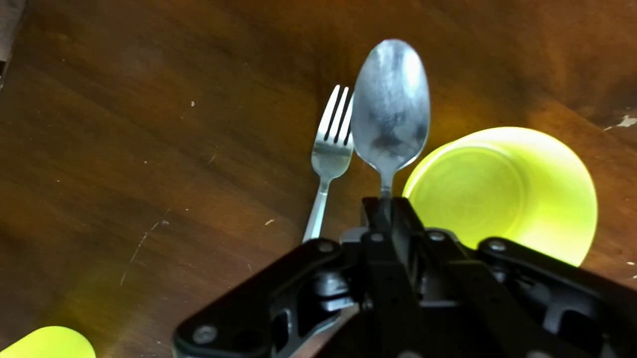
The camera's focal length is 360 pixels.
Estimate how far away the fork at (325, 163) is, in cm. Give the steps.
True span ~ 2.6 cm
Edge pixels: (311, 160), (346, 169)
Apparent span = sqrt((346 - 311)**2 + (169 - 160)**2) = 36 px
Depth = focal length * true span / apparent span = 360 * 2.6 / 36 = 26.0 cm
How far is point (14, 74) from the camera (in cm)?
24.3
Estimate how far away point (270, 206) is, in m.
0.267
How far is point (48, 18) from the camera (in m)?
0.235
